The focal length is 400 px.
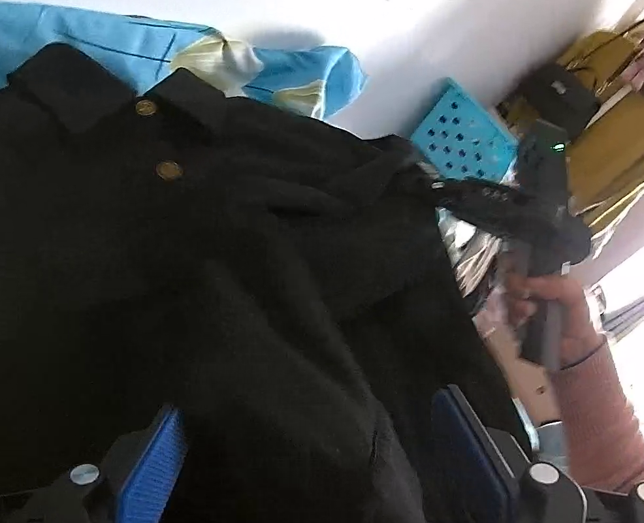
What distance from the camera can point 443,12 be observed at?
1.808 feet

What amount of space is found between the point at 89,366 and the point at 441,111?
0.834 meters

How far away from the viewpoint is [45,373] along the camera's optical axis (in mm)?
128

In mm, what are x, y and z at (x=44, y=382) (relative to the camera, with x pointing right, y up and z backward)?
(-109, -45, -126)

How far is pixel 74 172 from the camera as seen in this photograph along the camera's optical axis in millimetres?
182

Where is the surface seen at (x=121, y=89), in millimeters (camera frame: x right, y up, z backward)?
(-126, 111, -218)

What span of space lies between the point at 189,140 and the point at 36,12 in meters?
0.184

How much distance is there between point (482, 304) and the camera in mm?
1200

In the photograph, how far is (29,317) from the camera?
0.441ft

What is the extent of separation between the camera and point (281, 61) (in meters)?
0.460

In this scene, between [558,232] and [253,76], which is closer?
[558,232]

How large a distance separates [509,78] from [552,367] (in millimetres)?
917

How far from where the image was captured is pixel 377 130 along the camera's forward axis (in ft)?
2.681

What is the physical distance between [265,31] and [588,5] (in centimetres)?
95.4

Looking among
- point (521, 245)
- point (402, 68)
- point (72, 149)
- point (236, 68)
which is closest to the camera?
point (72, 149)

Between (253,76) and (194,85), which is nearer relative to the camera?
(194,85)

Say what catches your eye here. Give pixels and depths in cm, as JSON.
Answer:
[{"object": "blue perforated crate", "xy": [466, 134], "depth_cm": 77.6}, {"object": "black shirt", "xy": [61, 258], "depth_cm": 15.6}]

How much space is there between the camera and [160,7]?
12.15 inches
